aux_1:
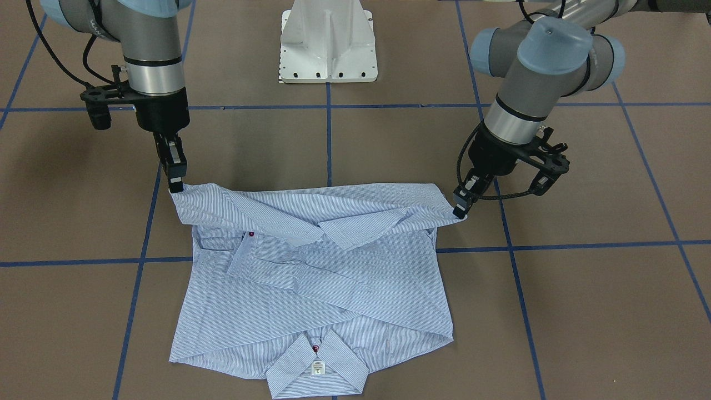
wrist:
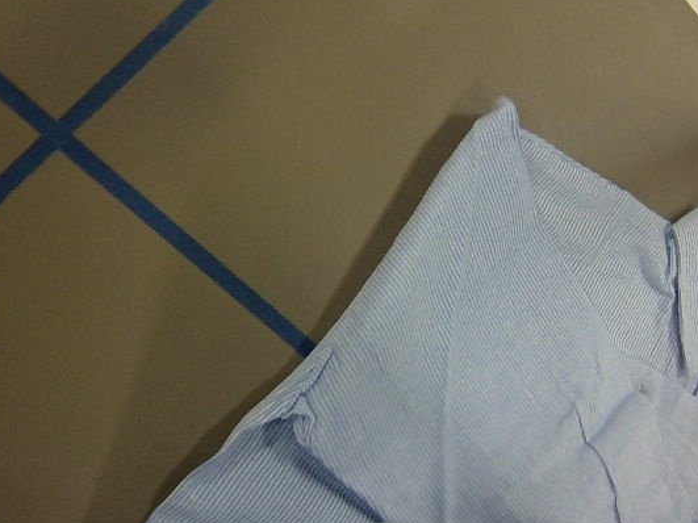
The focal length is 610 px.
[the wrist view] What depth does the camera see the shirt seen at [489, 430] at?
0.375 meters.
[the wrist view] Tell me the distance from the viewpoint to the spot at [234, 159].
0.334 meters.
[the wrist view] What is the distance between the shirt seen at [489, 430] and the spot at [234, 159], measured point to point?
0.221 meters.
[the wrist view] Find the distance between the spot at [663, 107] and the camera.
0.463 meters.
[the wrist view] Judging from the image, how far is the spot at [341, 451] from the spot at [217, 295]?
0.104 meters.
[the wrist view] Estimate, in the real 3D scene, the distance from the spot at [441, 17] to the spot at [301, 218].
0.166 meters.
